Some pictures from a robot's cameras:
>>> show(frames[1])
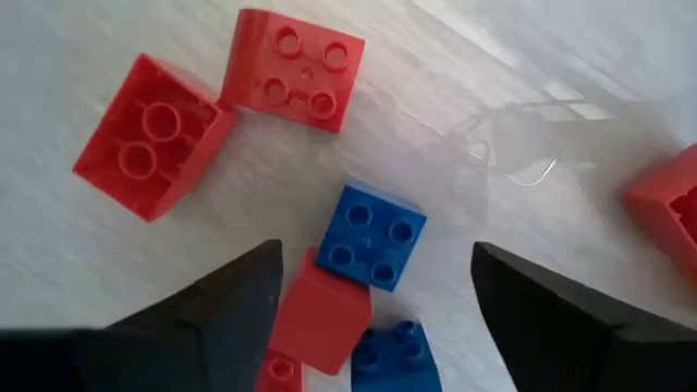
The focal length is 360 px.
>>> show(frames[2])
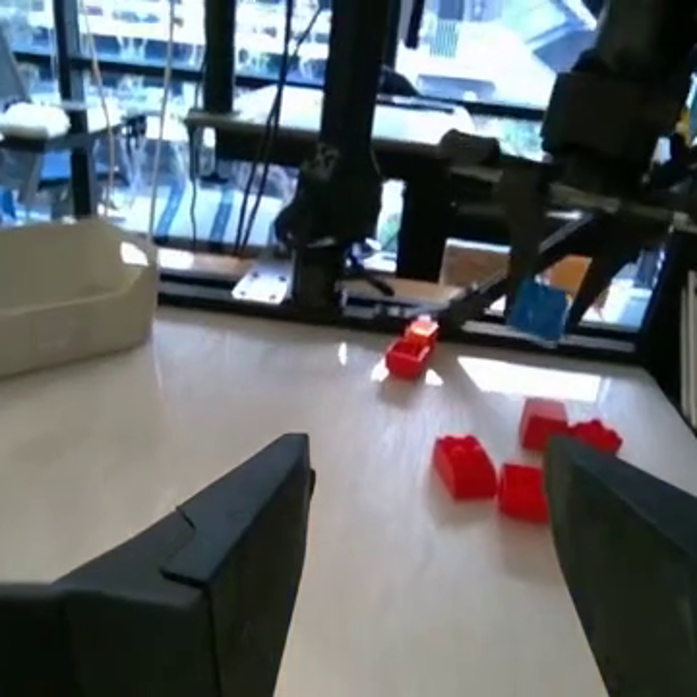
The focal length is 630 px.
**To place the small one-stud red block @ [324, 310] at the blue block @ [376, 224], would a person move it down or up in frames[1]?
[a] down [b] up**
[b]

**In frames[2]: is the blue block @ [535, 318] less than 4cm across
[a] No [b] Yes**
[b]

